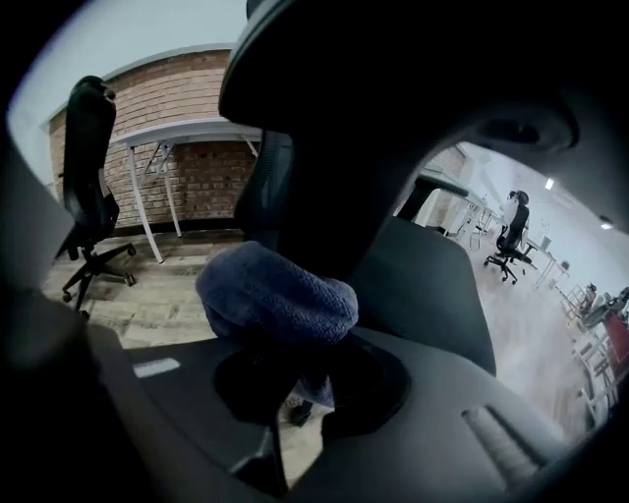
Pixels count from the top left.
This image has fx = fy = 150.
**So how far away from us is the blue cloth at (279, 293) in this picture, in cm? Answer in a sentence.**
That's 8.6cm.

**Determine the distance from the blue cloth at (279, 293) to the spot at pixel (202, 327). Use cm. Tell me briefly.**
Just about 65.0cm.

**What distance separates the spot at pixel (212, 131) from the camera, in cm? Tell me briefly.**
Roughly 44.5cm from the viewpoint.

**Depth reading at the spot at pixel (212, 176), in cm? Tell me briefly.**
Around 90.0cm.

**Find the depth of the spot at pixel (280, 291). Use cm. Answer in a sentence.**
I'd say 8.6cm.

